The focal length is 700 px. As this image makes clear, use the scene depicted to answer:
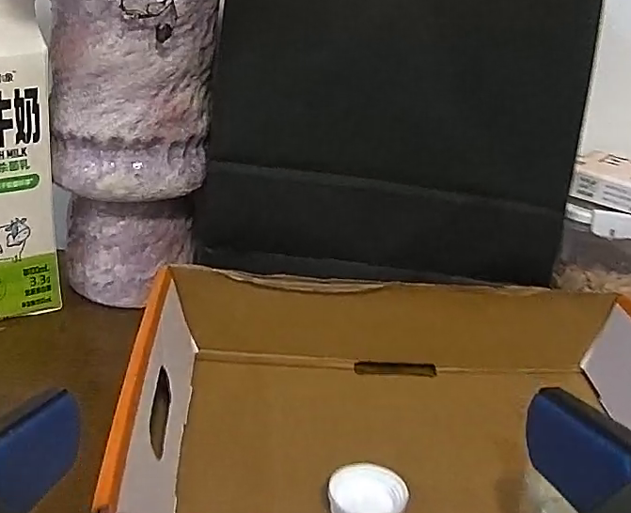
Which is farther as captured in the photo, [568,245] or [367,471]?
[568,245]

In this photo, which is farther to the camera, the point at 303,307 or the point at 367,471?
the point at 303,307

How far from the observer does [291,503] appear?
1.189 ft

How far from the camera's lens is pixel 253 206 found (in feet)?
1.604

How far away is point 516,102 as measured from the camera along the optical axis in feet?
1.464

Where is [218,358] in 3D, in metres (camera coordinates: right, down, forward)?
(-0.066, 0.070, 0.476)

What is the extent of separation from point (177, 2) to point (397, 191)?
0.646 feet

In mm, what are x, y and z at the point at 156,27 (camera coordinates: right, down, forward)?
(-105, -150, 437)

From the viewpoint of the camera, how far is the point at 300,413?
1.425 ft

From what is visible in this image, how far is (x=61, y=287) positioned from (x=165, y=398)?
0.213 m

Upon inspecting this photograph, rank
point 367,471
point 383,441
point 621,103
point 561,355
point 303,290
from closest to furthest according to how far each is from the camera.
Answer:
1. point 367,471
2. point 383,441
3. point 303,290
4. point 561,355
5. point 621,103

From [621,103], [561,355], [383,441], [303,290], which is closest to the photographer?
[383,441]

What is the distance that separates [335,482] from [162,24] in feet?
0.985

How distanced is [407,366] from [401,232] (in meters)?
0.096

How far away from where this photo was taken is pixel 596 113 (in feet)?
1.841

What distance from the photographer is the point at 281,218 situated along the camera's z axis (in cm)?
49.2

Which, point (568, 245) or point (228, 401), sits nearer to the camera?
point (228, 401)

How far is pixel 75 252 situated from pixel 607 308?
15.95 inches

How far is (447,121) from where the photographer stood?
0.459 metres

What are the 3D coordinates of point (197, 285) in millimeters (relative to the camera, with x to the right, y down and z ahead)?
(-77, 19, 455)

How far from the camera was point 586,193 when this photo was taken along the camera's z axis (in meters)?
0.485

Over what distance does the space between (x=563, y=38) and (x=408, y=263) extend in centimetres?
19.1

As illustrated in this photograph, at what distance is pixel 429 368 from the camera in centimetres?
49.5
